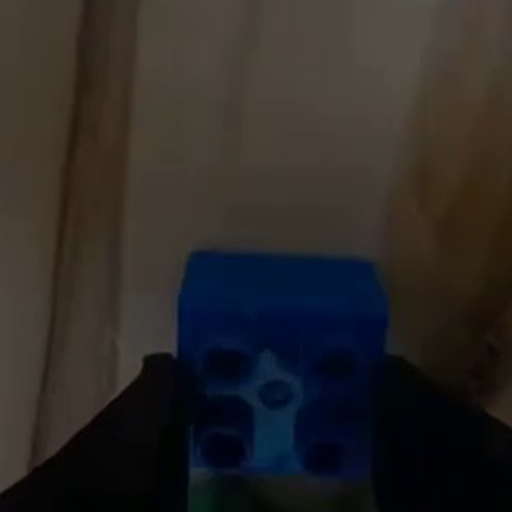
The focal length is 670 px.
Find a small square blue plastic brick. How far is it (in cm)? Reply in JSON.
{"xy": [279, 312], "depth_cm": 9.7}
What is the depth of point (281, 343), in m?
0.098
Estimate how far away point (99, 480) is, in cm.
6.5
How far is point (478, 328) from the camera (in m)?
0.114
